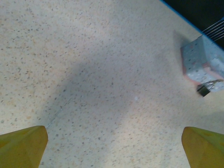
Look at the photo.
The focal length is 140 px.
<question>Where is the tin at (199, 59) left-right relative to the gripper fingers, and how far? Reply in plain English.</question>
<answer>The off-center distance of the tin at (199, 59) from the gripper centerline is 24.8 centimeters right.</answer>
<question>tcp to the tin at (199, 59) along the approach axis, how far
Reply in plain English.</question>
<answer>The approach depth from the fingertips to the tin at (199, 59) is about 31.9 centimeters.</answer>
